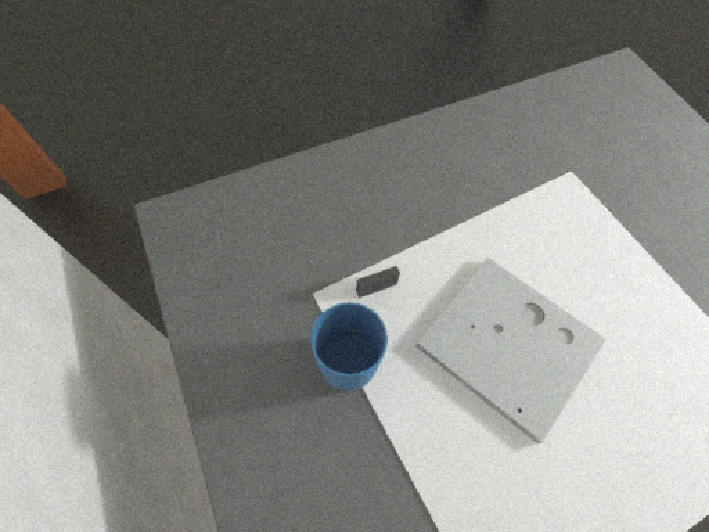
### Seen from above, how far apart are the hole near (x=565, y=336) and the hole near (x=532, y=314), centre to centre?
4.5 centimetres

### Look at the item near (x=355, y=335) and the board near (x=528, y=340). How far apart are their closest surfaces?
4.9 centimetres

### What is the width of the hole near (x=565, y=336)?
2.1 centimetres

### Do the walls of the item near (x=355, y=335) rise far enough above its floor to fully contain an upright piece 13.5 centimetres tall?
No

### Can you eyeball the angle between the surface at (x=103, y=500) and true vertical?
0°

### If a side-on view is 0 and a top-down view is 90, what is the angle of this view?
63°

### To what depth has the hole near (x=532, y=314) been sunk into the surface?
0.6 centimetres

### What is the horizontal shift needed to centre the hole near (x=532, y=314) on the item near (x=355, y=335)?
23.6 centimetres

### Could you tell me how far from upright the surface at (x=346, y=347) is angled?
90°

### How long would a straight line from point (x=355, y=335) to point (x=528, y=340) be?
21.0 centimetres

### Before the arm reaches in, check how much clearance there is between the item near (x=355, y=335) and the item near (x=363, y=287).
4.7 centimetres

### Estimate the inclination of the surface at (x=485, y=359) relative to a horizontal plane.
0°

